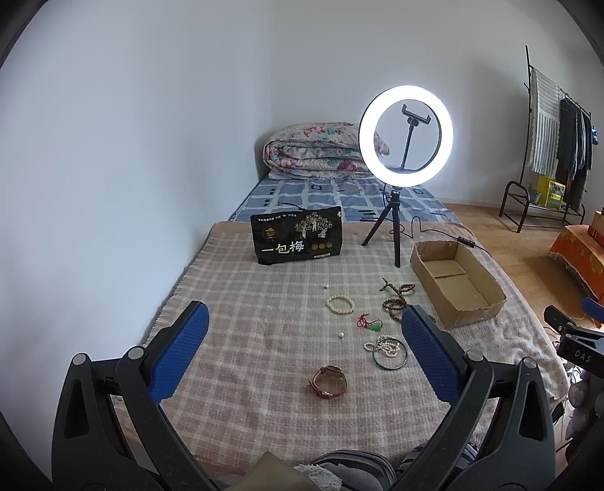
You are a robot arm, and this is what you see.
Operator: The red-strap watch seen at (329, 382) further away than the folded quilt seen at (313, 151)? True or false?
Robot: false
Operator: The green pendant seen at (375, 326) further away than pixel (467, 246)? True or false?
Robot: false
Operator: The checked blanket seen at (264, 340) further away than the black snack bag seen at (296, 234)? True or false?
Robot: false
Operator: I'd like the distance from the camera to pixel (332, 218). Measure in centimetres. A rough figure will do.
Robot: 60 cm
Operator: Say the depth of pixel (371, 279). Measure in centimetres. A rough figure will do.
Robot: 56 cm
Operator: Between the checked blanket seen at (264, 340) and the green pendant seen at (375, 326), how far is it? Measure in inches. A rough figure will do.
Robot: 9 in
